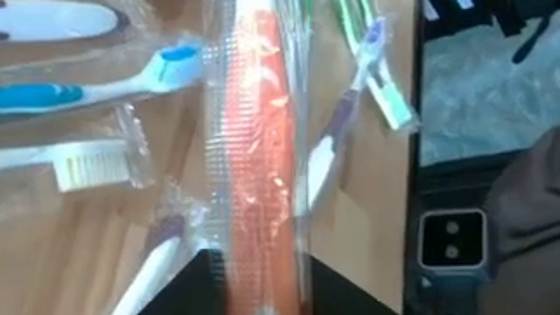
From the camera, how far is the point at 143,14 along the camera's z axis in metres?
0.235

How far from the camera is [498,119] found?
2199mm

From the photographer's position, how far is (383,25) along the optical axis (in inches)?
15.60

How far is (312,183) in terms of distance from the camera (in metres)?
0.304

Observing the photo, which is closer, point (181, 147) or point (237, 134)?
point (237, 134)

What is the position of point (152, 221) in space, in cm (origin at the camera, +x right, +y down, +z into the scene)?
(-5.1, 2.6, 21.9)

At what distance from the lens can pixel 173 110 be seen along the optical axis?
0.791ft

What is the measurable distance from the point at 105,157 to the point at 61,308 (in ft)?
0.181

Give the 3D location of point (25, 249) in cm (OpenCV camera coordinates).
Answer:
(-8.2, 3.0, 17.0)

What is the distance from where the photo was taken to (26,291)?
0.552 feet

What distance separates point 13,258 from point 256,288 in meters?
0.115

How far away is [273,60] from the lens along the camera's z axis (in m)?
0.098

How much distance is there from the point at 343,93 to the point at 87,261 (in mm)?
223

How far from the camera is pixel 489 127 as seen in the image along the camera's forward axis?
7.214 feet

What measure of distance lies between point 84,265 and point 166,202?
48mm

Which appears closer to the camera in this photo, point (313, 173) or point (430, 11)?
point (313, 173)

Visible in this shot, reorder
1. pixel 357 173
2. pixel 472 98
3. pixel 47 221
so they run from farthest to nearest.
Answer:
pixel 472 98, pixel 357 173, pixel 47 221

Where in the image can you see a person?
(548, 197)
